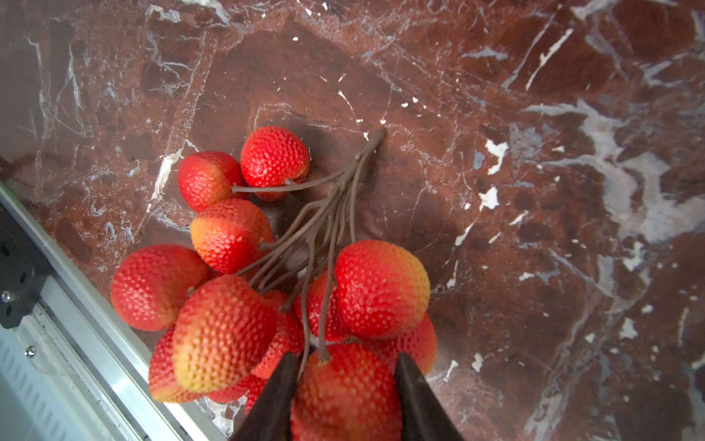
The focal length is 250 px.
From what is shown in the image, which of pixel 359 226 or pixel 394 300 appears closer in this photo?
pixel 394 300

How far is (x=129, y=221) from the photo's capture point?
0.659 ft

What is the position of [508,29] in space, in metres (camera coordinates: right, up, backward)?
(0.087, 0.095, -0.131)

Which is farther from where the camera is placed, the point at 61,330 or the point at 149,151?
the point at 61,330

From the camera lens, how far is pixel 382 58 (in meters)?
0.15

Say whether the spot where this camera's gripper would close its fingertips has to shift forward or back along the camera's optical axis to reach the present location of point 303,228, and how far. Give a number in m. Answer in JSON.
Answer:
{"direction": "forward", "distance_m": 0.029}

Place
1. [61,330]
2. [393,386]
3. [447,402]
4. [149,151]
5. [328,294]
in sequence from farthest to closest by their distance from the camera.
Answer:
[61,330]
[149,151]
[447,402]
[328,294]
[393,386]

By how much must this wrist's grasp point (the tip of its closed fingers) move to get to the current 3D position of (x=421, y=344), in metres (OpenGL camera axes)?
(0.036, -0.001, -0.016)

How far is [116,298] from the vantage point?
0.11m

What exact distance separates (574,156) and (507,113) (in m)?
0.04

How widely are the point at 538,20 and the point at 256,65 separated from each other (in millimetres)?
165

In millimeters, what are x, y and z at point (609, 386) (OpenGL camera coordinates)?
(127, -73, -118)

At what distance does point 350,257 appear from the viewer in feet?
0.33

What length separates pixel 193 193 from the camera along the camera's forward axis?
0.408ft

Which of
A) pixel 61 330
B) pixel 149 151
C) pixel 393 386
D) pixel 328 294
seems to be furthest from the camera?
pixel 61 330

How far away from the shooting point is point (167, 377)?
10.5 cm

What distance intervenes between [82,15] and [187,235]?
21.5 centimetres

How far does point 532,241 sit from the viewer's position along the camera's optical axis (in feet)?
0.42

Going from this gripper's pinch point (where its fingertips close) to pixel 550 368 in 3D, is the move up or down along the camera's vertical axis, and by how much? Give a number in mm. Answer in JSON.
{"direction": "down", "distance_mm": 18}

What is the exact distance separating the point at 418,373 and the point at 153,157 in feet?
0.75

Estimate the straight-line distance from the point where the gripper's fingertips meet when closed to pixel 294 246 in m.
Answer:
0.06

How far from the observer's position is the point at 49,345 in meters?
0.22

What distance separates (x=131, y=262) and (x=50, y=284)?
21.2cm

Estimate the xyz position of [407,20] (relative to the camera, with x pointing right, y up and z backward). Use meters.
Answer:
(0.037, 0.109, -0.145)

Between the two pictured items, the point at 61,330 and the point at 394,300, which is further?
the point at 61,330

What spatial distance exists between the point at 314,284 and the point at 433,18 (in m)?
0.15

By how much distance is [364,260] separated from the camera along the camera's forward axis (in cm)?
9.8
